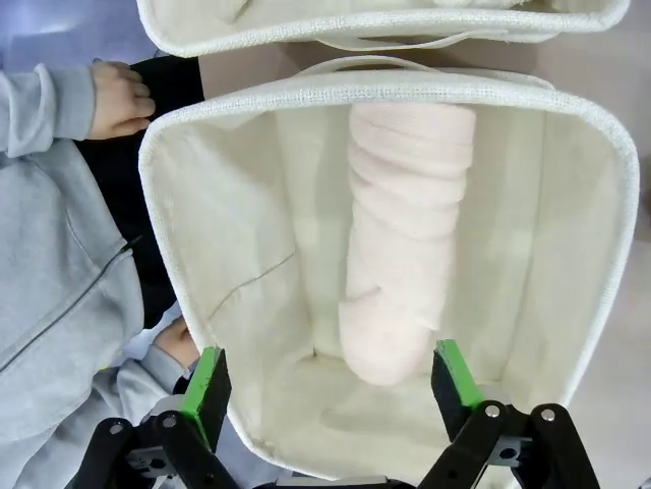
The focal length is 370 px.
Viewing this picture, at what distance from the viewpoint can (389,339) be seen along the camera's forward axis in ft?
0.826

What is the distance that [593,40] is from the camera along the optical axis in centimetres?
16.7

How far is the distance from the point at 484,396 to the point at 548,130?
185 mm

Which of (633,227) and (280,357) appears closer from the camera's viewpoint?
(633,227)

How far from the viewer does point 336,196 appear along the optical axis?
0.940 ft

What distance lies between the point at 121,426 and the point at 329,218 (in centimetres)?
23.2

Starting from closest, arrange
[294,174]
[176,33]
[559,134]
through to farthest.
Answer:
[176,33]
[559,134]
[294,174]

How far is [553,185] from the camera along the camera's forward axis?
0.200 m

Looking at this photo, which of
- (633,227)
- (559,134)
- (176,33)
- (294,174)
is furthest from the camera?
(294,174)

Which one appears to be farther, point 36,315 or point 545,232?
point 36,315

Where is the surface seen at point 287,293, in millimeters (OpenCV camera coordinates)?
(-32, 37, 311)

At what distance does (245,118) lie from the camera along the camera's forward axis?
0.707 ft

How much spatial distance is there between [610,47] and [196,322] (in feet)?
1.061

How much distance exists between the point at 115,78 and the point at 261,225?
9.16 inches

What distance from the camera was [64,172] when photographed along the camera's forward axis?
0.313m

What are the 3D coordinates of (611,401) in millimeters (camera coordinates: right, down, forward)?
(313, 165, 291)

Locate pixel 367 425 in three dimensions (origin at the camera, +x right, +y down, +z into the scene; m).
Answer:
(0.038, 0.158, 0.306)

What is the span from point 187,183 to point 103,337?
27.0 cm

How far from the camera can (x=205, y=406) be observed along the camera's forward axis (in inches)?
4.32

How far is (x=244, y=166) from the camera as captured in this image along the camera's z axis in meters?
0.233

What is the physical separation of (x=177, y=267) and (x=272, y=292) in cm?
10.9

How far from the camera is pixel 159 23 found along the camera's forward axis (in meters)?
0.149
